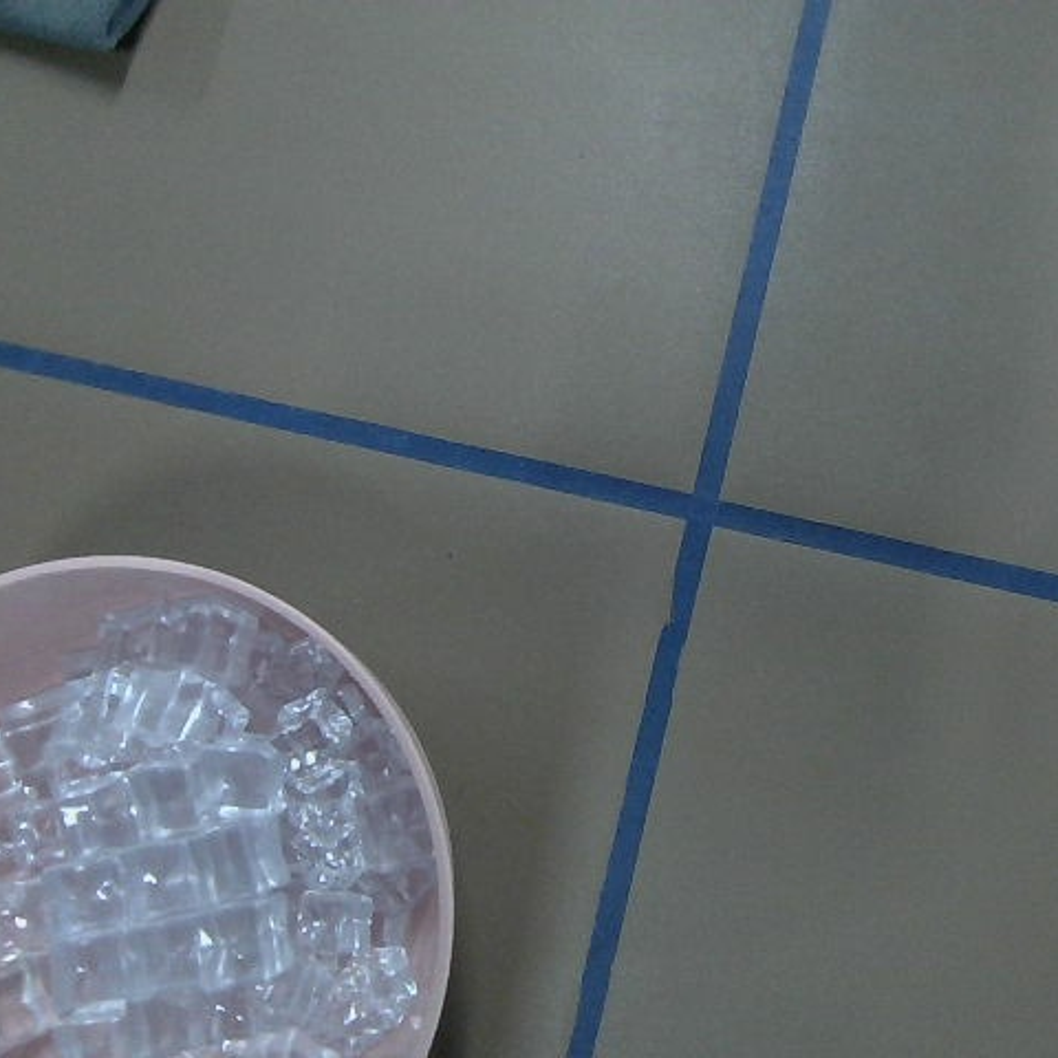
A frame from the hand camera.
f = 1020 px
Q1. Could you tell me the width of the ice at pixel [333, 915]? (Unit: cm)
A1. 2.2

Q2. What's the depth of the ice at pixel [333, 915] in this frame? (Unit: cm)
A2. 32.5

